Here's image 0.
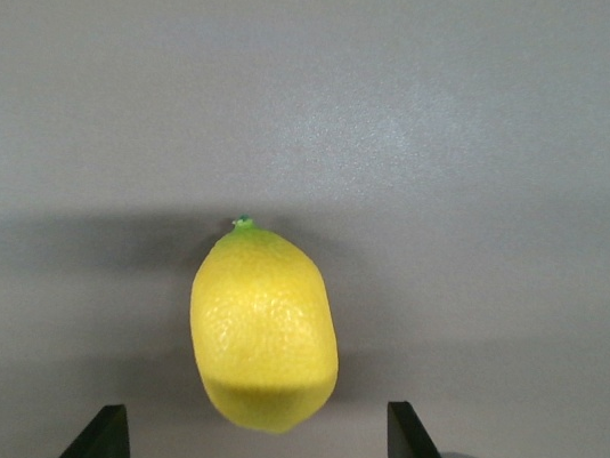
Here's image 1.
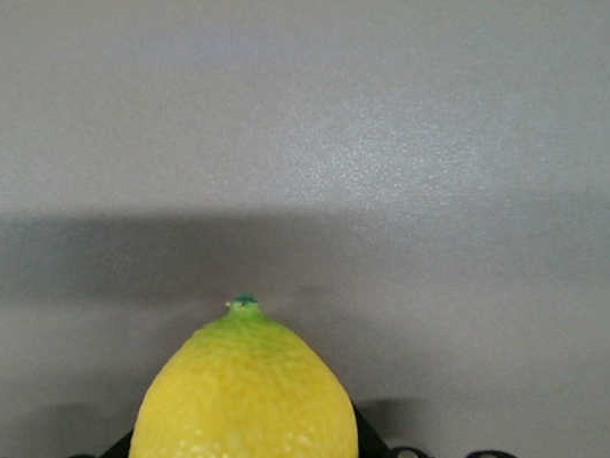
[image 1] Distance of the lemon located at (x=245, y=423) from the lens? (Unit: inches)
about 3.6in

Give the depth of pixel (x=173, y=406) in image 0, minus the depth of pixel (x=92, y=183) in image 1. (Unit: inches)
3.0in

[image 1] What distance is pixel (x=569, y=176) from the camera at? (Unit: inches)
about 5.8in

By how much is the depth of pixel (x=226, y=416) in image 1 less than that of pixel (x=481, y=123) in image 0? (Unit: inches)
4.6in

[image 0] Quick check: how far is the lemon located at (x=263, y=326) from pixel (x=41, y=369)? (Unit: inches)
about 5.4in

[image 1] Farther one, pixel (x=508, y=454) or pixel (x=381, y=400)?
pixel (x=381, y=400)

